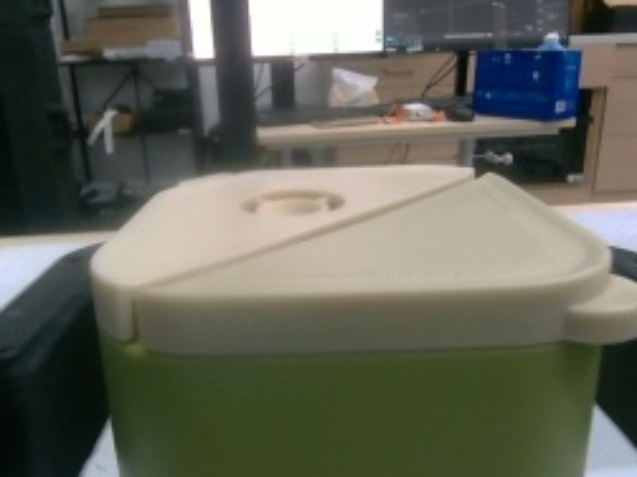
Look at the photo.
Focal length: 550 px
the container @ 524,77 width across: 0.16 metres
the container @ 524,77 z-depth: 1.33 metres
length of the container @ 524,77: 0.24 metres
